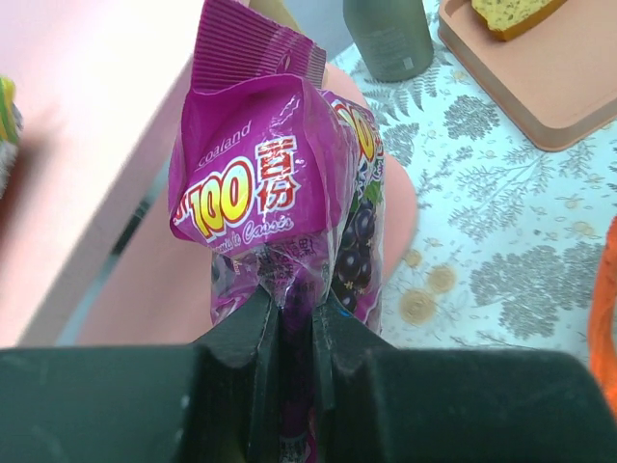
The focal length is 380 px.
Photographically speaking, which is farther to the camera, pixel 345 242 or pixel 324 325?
pixel 345 242

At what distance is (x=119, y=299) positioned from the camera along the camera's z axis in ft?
1.177

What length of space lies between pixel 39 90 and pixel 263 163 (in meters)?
0.137

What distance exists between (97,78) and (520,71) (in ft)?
1.425

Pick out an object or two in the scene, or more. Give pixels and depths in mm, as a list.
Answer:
- purple snack packet (270, 193): 102 mm

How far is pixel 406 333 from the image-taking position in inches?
16.48

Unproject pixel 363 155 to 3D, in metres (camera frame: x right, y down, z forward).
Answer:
(0.024, -0.030, 0.141)

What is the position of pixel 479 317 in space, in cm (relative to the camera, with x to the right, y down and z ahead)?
(18.5, 8.6, 38.9)

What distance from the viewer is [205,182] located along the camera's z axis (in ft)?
0.374

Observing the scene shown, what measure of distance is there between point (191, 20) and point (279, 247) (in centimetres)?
9.1

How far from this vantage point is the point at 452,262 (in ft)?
1.357

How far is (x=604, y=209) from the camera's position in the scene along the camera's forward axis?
362mm

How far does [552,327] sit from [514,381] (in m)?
0.403

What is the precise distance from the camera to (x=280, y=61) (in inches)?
4.93

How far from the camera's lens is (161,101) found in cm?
13.5

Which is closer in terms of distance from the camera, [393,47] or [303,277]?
[303,277]

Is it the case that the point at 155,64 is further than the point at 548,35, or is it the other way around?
the point at 548,35

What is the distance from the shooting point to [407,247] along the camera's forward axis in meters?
0.440
